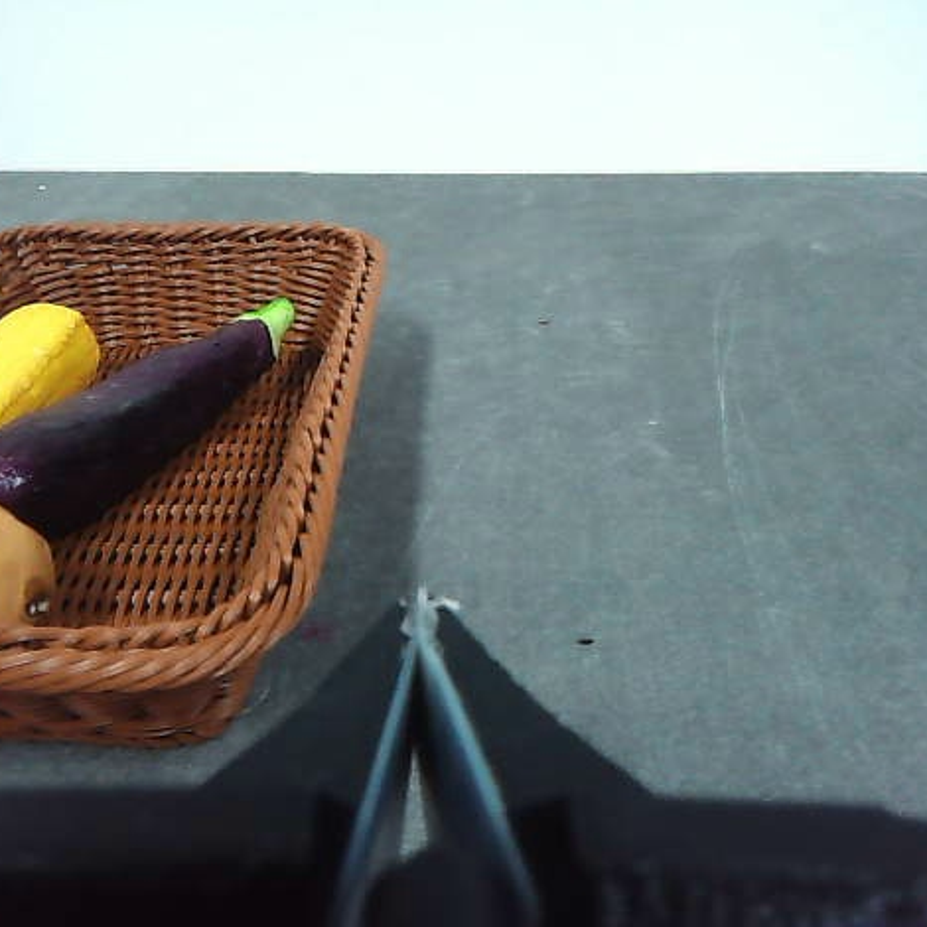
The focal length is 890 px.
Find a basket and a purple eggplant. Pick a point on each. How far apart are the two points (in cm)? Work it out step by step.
Basket: pixel (196, 572), depth ~ 30.6 cm
Purple eggplant: pixel (60, 464), depth ~ 29.4 cm
Difference across the image ~ 5.6 cm
Depth difference = 30.6 - 29.4 = 1.2 cm
Total distance = sqrt(difference across the image**2 + depth difference**2) = sqrt(5.6**2 + 1.2**2) = 5.7 cm
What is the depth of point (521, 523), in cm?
34.5
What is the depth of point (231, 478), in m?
0.352
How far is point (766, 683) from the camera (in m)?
0.277
